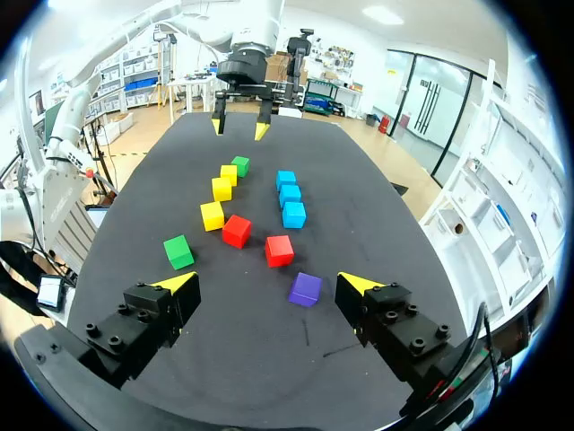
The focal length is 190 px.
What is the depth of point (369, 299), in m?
0.069
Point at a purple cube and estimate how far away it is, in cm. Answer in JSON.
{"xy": [306, 289], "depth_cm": 20.0}
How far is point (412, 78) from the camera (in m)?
2.606
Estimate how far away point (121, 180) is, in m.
1.450
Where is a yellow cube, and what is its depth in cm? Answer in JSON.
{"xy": [212, 211], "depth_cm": 26.5}
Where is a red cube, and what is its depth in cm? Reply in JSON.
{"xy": [280, 253], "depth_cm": 23.2}
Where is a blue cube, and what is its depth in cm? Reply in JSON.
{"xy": [293, 210], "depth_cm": 29.1}
